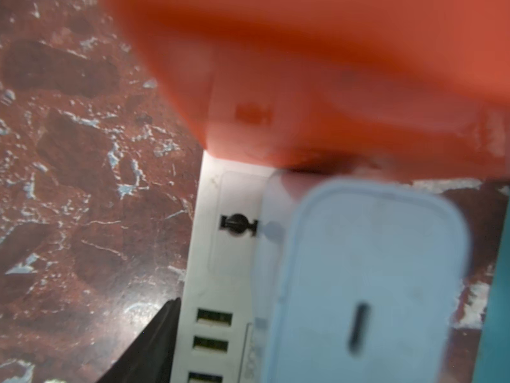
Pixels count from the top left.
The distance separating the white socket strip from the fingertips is 2 cm.
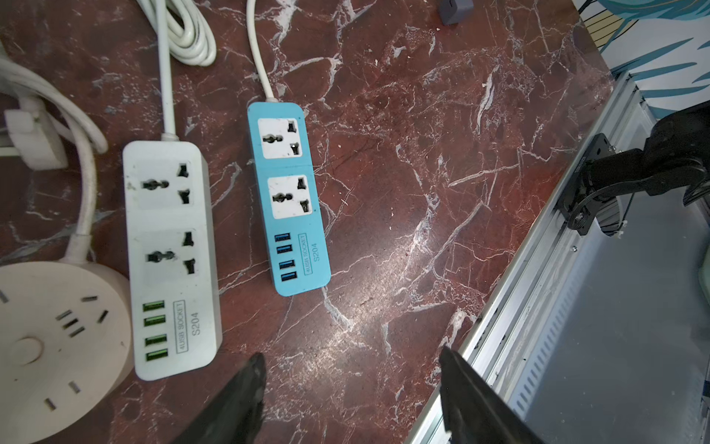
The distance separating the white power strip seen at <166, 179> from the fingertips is 19 cm.
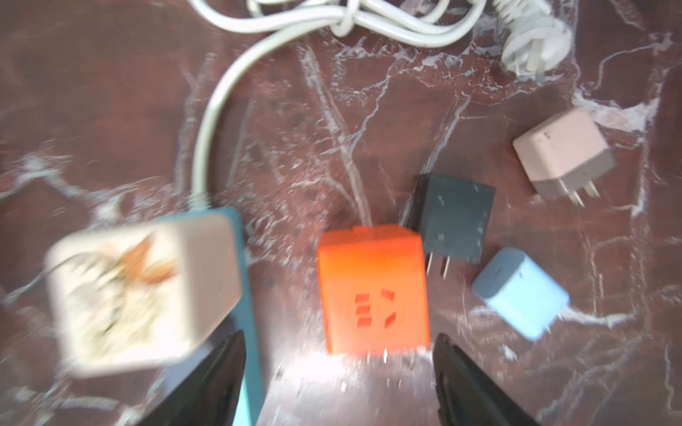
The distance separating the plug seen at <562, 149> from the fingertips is 19 cm.
